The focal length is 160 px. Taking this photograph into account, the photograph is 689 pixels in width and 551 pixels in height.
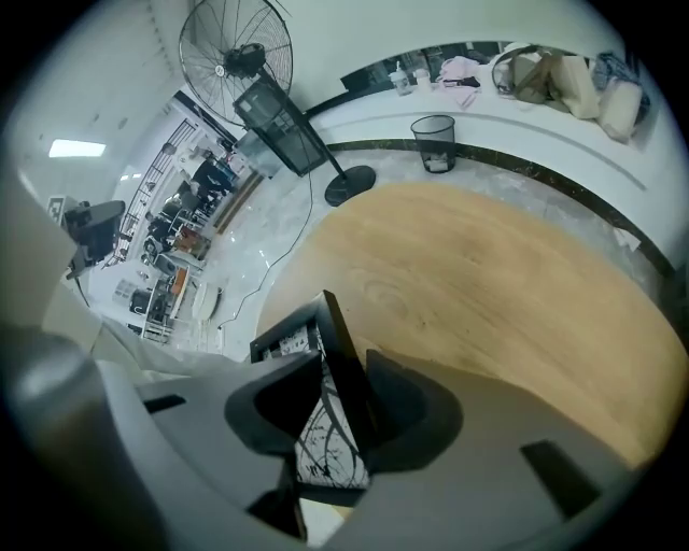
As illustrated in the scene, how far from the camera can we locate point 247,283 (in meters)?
1.33

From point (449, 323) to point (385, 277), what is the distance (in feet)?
0.32

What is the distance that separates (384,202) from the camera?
0.27 meters

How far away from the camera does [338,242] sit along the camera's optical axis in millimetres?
287

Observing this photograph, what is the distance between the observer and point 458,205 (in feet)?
0.64

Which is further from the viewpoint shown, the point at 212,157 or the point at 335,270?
the point at 212,157

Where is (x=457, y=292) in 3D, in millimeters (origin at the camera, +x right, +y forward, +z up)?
(127, 160, -21)

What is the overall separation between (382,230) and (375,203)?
69 millimetres

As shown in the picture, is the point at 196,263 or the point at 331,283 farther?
the point at 196,263

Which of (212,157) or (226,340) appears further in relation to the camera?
(212,157)

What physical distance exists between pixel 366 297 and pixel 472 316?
0.13 metres

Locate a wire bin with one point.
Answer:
(435, 141)

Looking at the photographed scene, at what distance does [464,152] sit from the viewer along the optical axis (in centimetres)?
66.1

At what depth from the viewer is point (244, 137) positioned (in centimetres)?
169.2

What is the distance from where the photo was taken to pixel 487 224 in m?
0.16

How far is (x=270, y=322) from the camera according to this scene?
29.9cm

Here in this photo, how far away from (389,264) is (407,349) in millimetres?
112

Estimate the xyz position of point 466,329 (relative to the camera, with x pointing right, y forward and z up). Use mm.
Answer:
(128, 141, -59)
